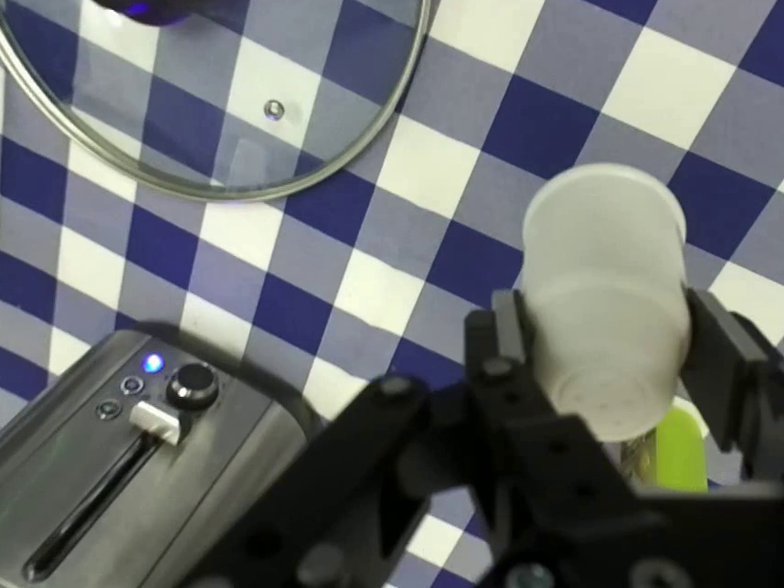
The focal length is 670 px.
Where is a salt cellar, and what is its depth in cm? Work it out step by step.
Pixel: (607, 295)
Edge pixels: (525, 308), (686, 299)
Apparent size = √((686 − 525)² + (308 − 299)²) = 161 px
Actual size ≈ 3.7 cm
Depth = focal length × actual size / apparent size = 670 × 3.7 / 161 = 15.4 cm
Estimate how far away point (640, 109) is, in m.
0.307
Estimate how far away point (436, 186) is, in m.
0.346
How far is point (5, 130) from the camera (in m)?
0.391
